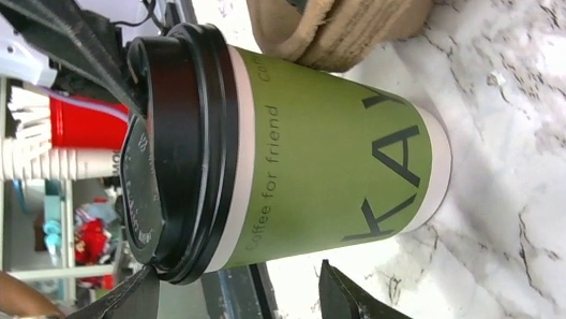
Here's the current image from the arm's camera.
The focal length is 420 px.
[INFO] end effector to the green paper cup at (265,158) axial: 0.6 inches
